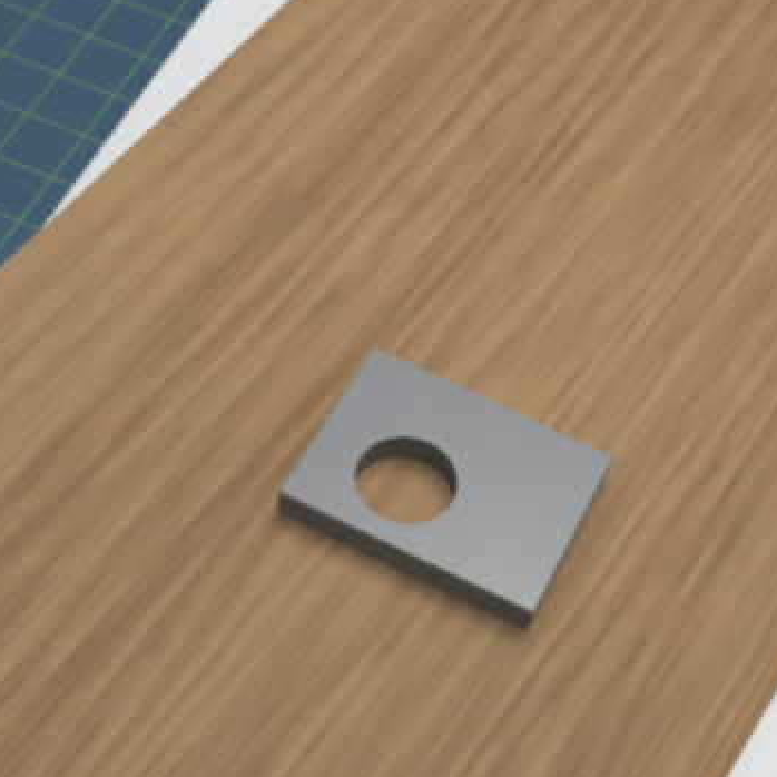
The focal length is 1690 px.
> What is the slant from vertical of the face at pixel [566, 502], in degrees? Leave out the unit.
90
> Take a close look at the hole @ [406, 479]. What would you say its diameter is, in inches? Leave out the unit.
1.2
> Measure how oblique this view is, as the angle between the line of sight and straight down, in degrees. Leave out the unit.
36
